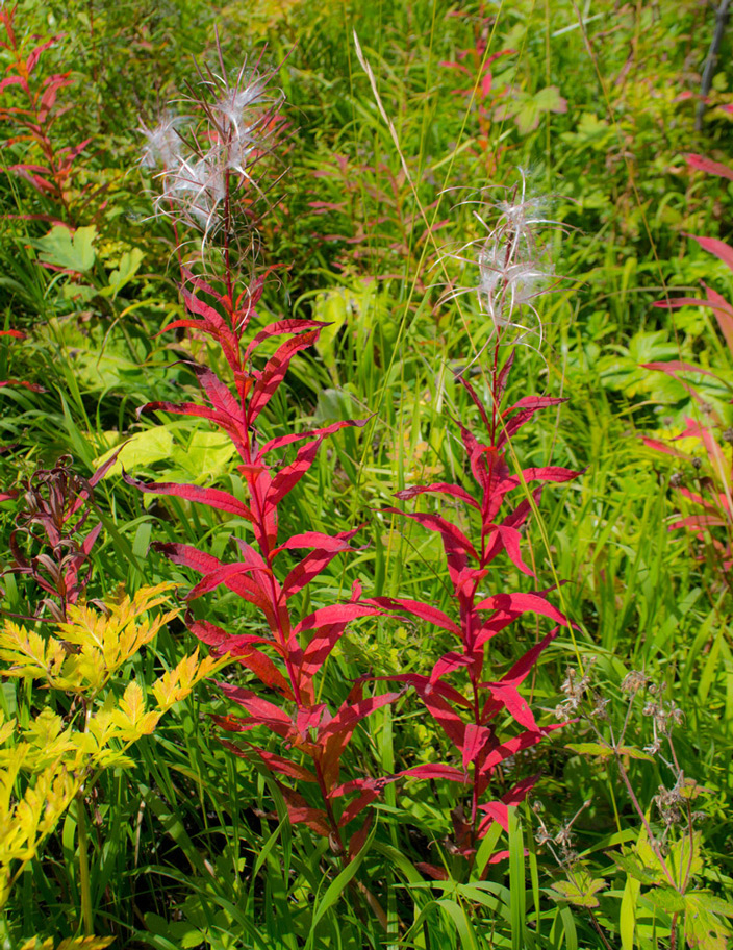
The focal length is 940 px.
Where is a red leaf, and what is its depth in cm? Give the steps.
Position in the image: (194, 495)
Edges: (122, 476), (251, 513)
Size in pixels = sqrt((251 - 122)^2 + (513 - 476)^2) = 134 px
Physical size: about 11.6 cm
Distance = focal length * physical size / size in pixels = 940 * 11.6 / 134 = 81.4 cm
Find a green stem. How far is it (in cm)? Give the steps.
Position in the image: (83, 866)
Edges: (79, 792), (89, 935)
Size in pixels = sqrt((89 - 79)^2 + (935 - 792)^2) = 143 px
Physical size: about 11.8 cm
Distance = focal length * physical size / size in pixels = 940 * 11.8 / 143 = 77.6 cm
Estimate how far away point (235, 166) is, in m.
0.732
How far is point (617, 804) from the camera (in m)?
0.996
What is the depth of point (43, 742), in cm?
76.6
